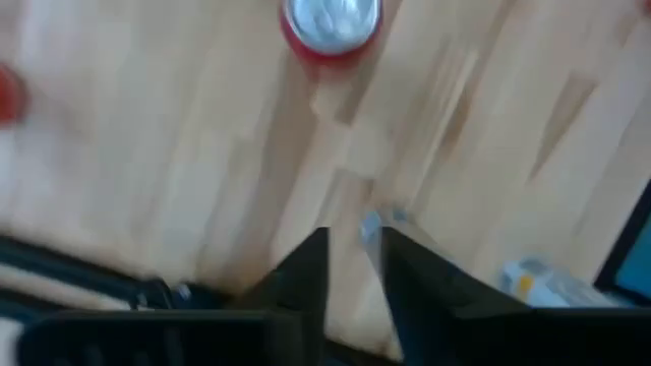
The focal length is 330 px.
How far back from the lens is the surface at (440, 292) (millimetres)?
64 mm.
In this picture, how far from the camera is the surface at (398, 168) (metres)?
0.332 m.
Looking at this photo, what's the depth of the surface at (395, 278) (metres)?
0.088 m.
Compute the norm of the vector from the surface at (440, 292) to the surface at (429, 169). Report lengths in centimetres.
28.4 cm.
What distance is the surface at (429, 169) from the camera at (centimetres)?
33.4 cm.
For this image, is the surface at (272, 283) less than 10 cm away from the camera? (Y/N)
Y.
